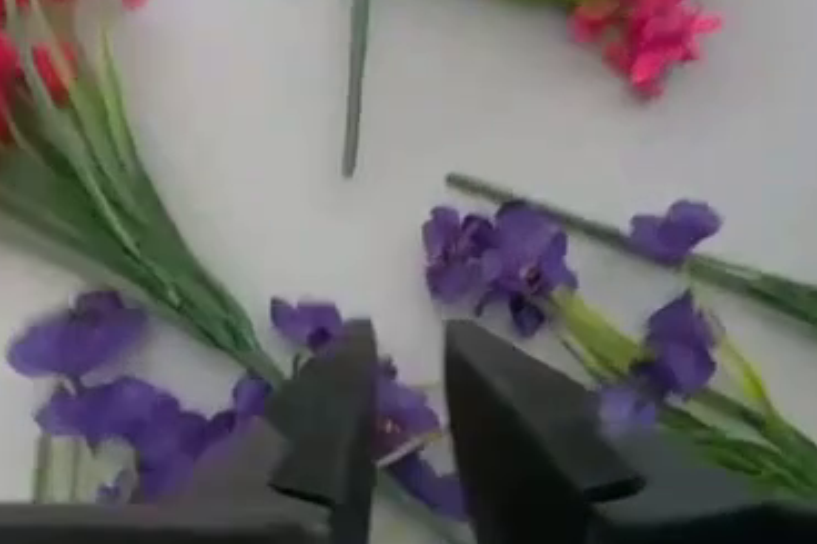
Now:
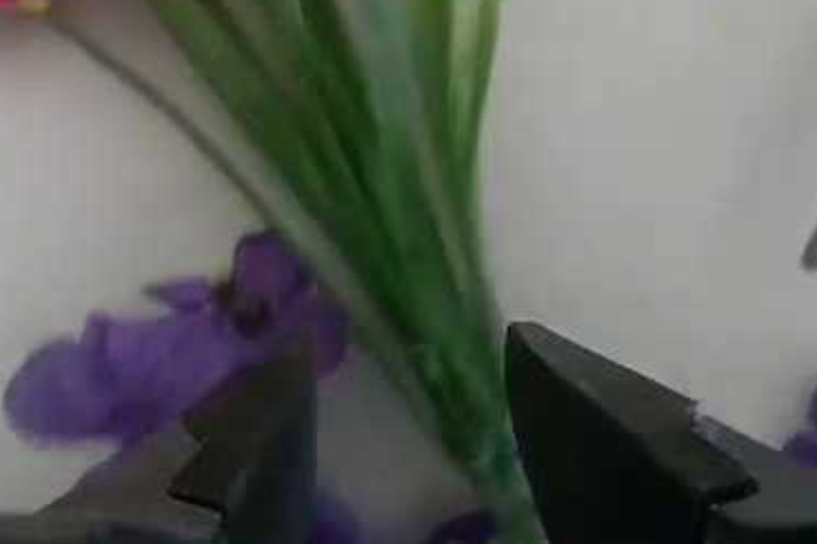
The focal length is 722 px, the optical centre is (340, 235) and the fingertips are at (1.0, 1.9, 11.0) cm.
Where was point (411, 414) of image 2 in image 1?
[193, 336]
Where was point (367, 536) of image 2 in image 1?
[185, 403]
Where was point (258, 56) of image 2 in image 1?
[44, 201]
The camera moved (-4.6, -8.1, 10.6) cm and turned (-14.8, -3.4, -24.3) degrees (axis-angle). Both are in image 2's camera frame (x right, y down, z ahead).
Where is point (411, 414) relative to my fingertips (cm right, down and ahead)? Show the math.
Match in image 1: (193, 336)
Lens distortion: small
Without the rotation = (193, 336) rotated by (14.8, 3.4, 24.3) degrees = (246, 93)
Parallax in y = 93 − 414 = -321 px
Pixels from centre = 93 − 235 = -142 px
Depth = (focal length × move down − pixels from centre × move ahead) ÷ parallax = (722 × (-8.1) − (-142) × 10.6) ÷ (-321) = (-5848.2 − (-1505.2)) ÷ (-321) = -4343 ÷ (-321) = 13.5 cm
Right of the camera = (x − centre x) × depth ÷ focal length = (411 − 340) × 13.5 ÷ 722 = 1.3 cm
Down from the camera = (y − centre y) × depth ÷ focal length = (414 − 235) × 13.5 ÷ 722 = 3.3 cm
From the fingertips = (right, down, depth) − fingertips = (1.3, 3.3, 13.5) − (1.0, 1.9, 11.0) = (0.3, 1.4, 2.5) cm
Is that point where the fingertips would close? no
